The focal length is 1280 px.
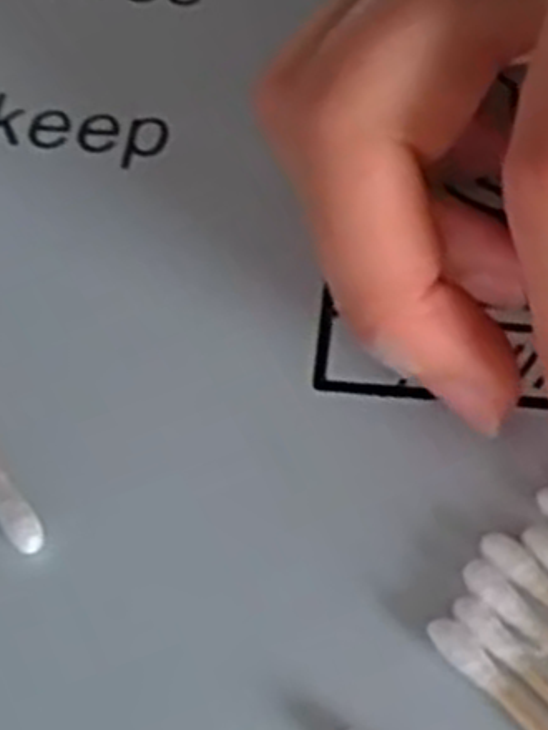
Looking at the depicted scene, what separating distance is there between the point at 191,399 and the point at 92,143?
0.055 m

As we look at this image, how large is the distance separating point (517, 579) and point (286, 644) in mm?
32

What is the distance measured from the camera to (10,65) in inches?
9.08

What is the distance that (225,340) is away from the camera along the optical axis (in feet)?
0.641

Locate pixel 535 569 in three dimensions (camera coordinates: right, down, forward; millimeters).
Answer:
(35, 27, 170)

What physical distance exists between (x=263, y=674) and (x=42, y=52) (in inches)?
4.77

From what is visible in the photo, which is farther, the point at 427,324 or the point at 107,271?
the point at 107,271

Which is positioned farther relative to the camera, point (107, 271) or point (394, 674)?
point (107, 271)

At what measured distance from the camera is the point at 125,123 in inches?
8.69

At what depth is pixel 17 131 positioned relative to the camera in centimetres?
22.2

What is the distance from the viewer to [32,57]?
0.232 metres

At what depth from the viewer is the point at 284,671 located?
0.169m

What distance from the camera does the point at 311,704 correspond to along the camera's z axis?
0.166 metres

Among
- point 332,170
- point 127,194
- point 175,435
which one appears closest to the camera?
point 332,170

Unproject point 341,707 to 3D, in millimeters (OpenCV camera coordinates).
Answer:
(9, 44, 165)

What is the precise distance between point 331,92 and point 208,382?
0.049 metres

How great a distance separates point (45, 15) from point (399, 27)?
9.5 centimetres

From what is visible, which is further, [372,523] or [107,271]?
[107,271]

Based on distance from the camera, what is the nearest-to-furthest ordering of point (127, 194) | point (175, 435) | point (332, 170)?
point (332, 170) < point (175, 435) < point (127, 194)

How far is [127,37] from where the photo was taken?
0.766 feet

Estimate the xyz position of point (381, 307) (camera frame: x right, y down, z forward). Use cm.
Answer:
(1.4, -0.8, 16.8)

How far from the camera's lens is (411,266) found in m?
0.167

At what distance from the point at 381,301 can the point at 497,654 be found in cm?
4.8
